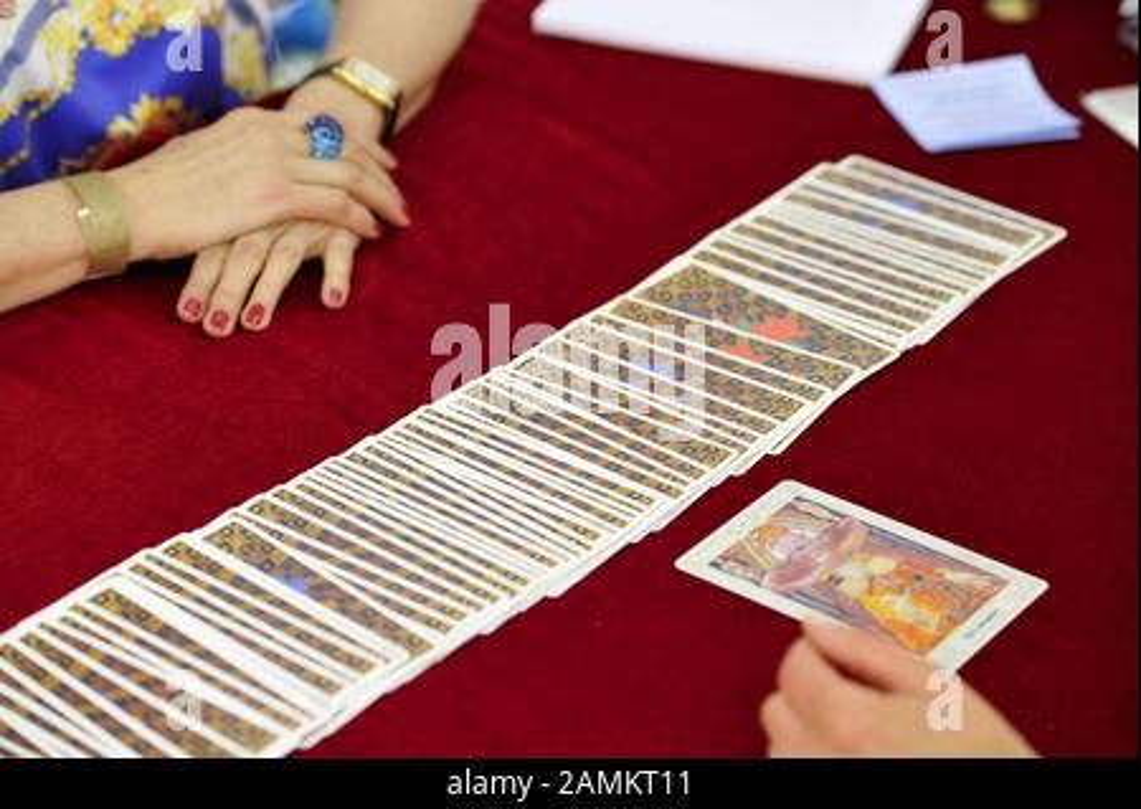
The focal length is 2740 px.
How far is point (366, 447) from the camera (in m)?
1.266
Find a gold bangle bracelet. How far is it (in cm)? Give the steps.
Location: (102, 224)
Edges: (90, 173), (112, 275)
Size in the image = √((112 − 90)² + (275 − 173)²) = 104 px
True size ≈ 5.2 cm
Depth = focal length × true size / size in the image = 2740 × 5.2 / 104 = 137.0 cm
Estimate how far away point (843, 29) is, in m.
1.677
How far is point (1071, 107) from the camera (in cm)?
160.6
